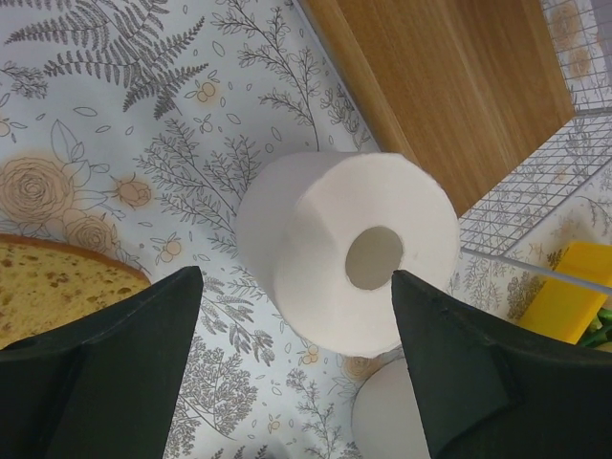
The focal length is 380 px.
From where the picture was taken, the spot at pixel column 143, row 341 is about 97 millimeters away.
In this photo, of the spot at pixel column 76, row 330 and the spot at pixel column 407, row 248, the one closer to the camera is the spot at pixel column 76, row 330.
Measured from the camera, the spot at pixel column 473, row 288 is 362 millimeters away.
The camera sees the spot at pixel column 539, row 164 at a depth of 362 millimeters.
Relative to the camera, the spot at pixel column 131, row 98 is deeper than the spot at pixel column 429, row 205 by 32 millimeters.
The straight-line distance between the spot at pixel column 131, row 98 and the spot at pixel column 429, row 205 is 192 millimeters.
